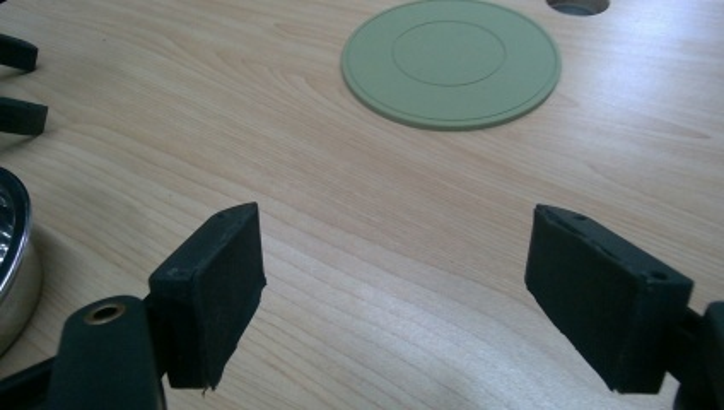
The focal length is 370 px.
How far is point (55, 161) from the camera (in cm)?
25.6
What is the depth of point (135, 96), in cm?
29.0
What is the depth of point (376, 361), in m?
0.16
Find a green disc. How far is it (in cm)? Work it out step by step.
Position in the image: (451, 64)
Opposite edges: (342, 64), (559, 64)
Size in the image = 559 - 342 = 217 px
Physical size: about 15.6 cm
Distance = focal length * physical size / size in the image = 370 * 15.6 / 217 = 26.6 cm
